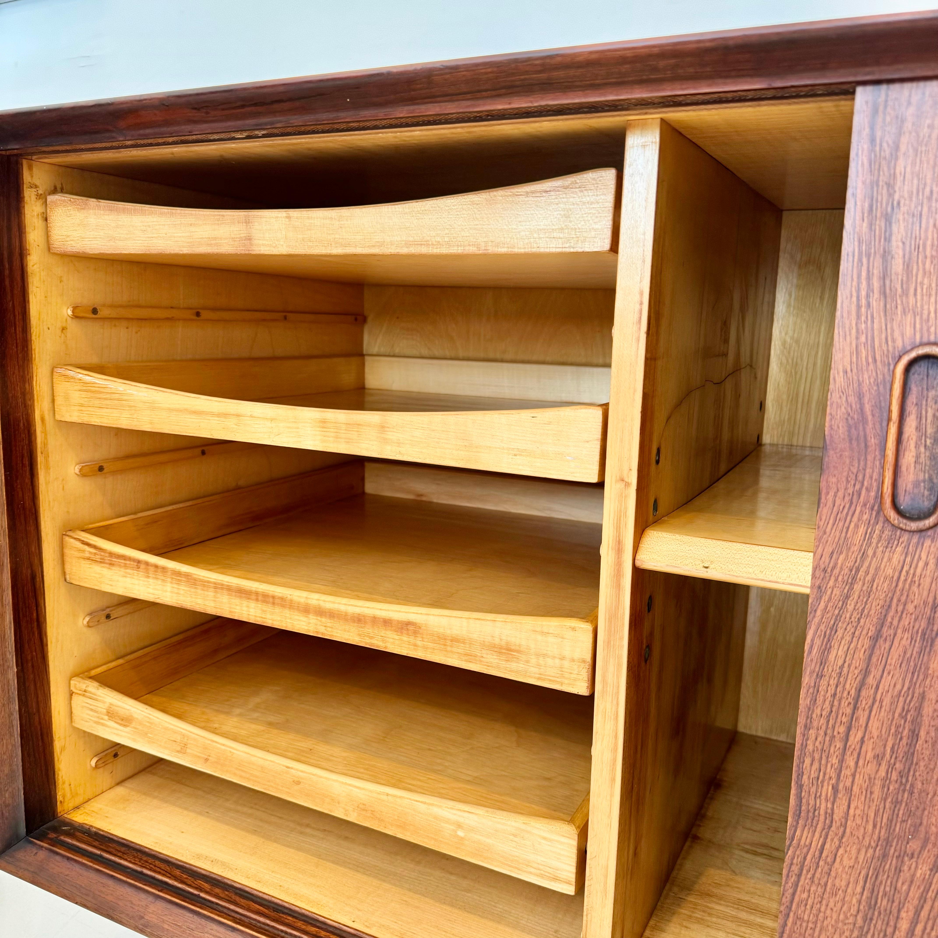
What is the true length of the pull-out tray at <375, 235>, not its size in pixels? Around 44.0 centimeters, longest side.
How much distance separates the camera from the pull-out tray at <375, 235>? Roughly 101.3 centimeters.
